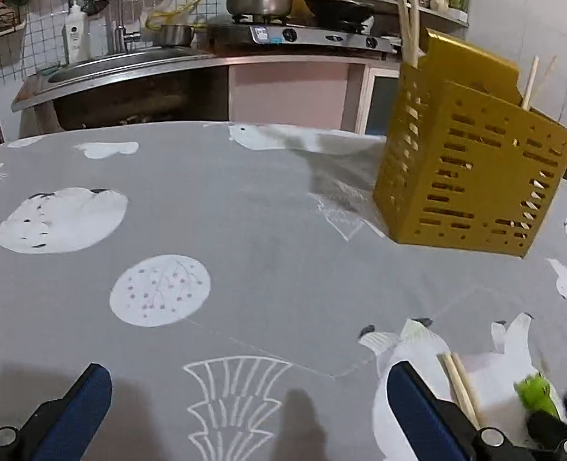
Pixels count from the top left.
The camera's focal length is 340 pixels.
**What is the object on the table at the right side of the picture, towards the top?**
A mustard-yellow slotted basket

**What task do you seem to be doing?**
Probably putting thin sticks into the yellow holder

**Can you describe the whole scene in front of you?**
You are looking across a table with a grey patterned covering, with a yellow slotted holder standing on it and a few thin sticks lying near the gripper. Behind the table is a kitchen counter with a sink on the left and a stove with pans on it.

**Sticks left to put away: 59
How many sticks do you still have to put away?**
59 sticks

**distance from camera to the grey cloth-covered table seen at (193, 231)?**
0.235 meters

**depth of pixel (200, 267)**
0.208 meters

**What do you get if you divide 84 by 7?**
Dividing 84 by 7 gives 12.

